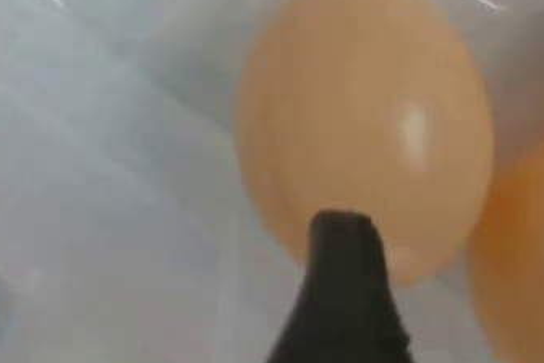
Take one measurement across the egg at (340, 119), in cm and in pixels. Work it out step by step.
True size ≈ 4.4 cm
Endpoints: (238, 95), (493, 157)
Size in pixels = √((493 - 238)² + (157 - 95)²) = 262 px
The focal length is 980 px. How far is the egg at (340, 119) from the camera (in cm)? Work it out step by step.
Depth = focal length × true size / size in pixels = 980 × 4.4 / 262 = 16.5 cm
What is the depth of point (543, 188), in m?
0.17
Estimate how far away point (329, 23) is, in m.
0.16
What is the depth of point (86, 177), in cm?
21.1
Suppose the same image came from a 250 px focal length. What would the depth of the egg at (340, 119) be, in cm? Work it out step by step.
Depth = focal length × true size / size in pixels = 250 × 4.4 / 262 = 4.2 cm
